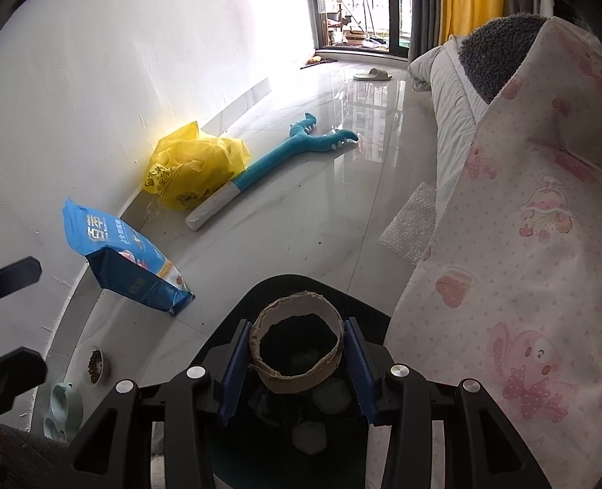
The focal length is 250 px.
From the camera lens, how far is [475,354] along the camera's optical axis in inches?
5.07

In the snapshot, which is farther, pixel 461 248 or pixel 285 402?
pixel 285 402

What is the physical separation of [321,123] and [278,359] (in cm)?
88.9

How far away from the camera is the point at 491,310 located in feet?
0.443

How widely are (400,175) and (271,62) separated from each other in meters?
1.055

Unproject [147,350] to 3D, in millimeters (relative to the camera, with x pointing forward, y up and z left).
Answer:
(500, -261, 386)

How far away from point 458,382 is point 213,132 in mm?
1120

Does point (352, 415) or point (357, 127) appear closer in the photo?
point (352, 415)

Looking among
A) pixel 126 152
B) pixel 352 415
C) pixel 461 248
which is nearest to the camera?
pixel 461 248

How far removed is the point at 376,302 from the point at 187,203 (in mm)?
597

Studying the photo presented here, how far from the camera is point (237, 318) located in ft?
0.776

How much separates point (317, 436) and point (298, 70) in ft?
6.269

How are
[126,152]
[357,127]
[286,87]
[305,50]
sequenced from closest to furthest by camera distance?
[126,152]
[357,127]
[286,87]
[305,50]

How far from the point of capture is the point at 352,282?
1.807 feet

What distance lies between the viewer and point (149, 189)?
65.5 centimetres

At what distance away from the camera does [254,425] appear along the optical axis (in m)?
0.340

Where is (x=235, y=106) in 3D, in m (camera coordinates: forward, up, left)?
(1.023, 0.657, 0.305)

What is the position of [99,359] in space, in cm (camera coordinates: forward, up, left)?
(47.5, -31.3, 56.6)

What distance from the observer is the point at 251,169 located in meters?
0.750

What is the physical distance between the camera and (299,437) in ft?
1.130

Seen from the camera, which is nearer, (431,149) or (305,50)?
(431,149)

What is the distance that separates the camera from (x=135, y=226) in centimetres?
71.4

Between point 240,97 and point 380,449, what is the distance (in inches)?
51.13
